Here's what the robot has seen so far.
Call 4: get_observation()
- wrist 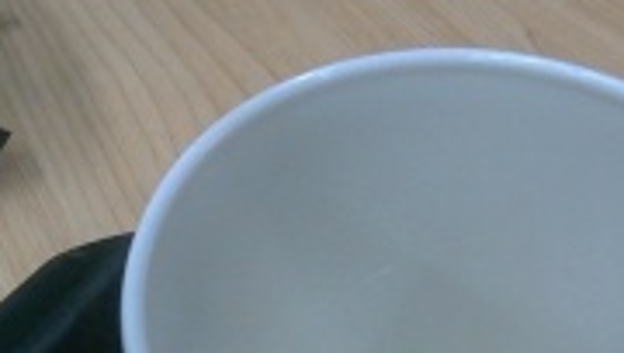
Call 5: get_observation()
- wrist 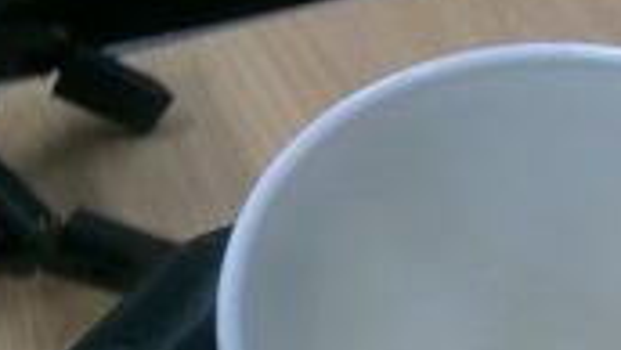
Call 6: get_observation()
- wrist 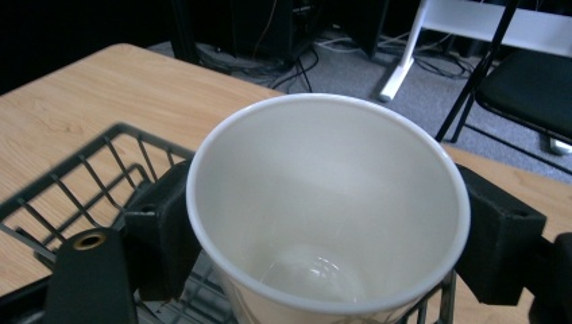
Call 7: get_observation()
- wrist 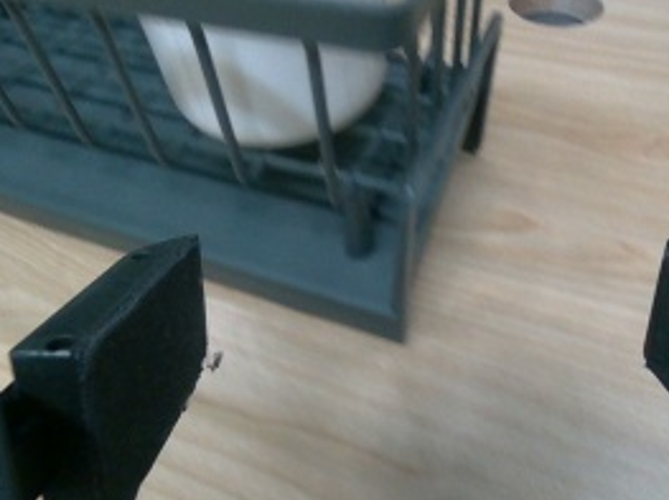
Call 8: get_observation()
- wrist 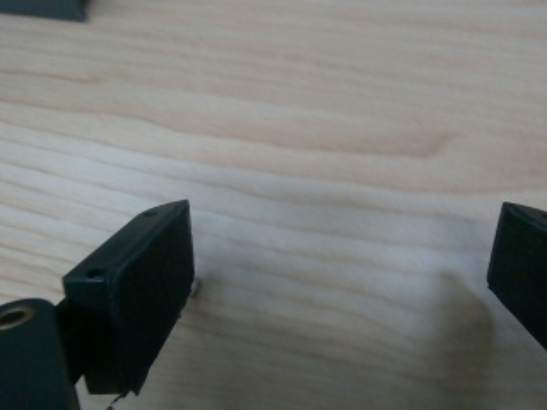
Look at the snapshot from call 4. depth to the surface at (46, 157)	25.0 centimeters
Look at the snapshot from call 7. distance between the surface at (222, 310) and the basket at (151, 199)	4.7 centimeters
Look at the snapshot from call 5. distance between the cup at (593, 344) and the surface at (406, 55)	27.6 centimeters
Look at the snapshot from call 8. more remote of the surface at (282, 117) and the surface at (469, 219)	the surface at (282, 117)
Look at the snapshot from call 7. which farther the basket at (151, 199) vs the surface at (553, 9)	the surface at (553, 9)
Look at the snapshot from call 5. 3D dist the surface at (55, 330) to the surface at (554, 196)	21.5 centimeters
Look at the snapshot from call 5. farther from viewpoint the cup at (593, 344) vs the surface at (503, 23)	the surface at (503, 23)
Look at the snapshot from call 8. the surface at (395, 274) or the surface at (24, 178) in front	the surface at (395, 274)
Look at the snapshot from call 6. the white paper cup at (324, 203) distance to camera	12.3 centimeters
